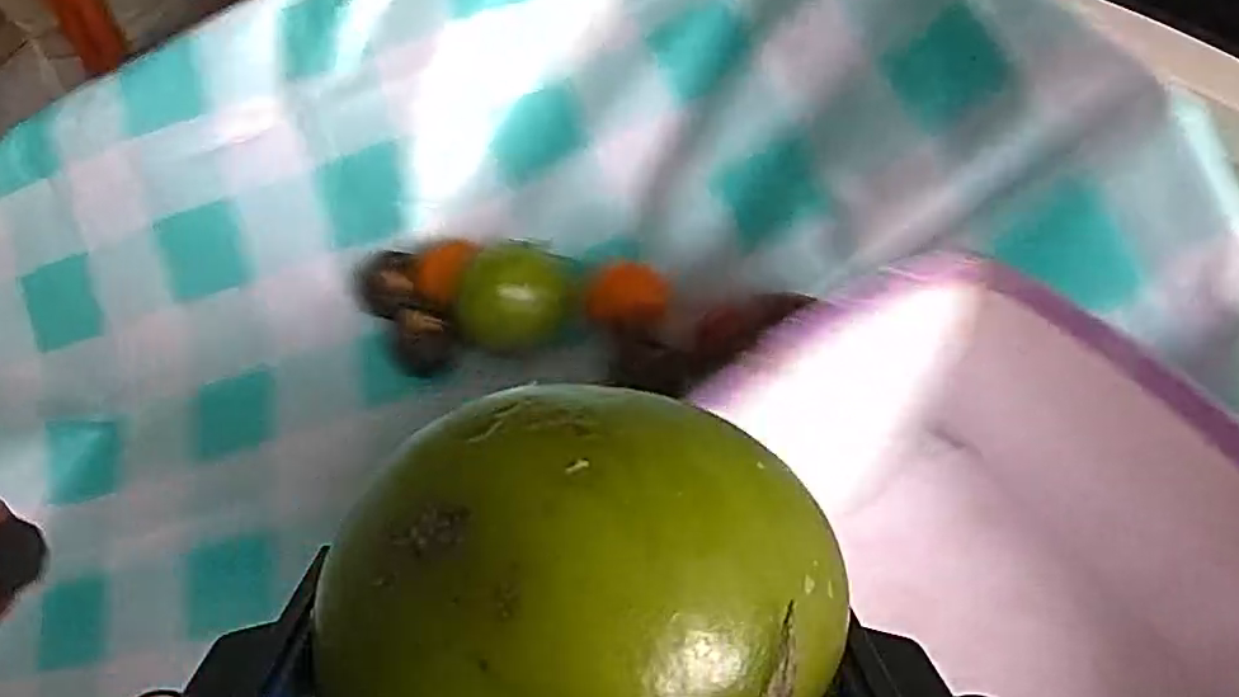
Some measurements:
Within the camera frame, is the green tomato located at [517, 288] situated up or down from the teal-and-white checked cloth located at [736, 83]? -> down
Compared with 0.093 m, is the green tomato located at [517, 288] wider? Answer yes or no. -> No
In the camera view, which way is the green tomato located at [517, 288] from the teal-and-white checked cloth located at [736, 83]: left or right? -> left
